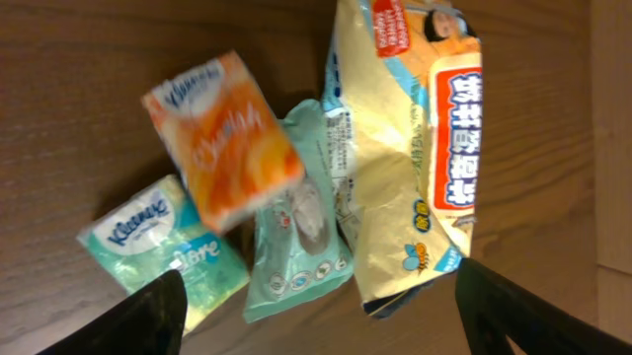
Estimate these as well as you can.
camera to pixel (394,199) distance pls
7.6 in.
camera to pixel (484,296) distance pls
3.2 in.
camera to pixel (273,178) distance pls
6.1 in.
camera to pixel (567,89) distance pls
12.7 in.
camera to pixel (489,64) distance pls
11.0 in.
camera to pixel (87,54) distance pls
6.6 in.
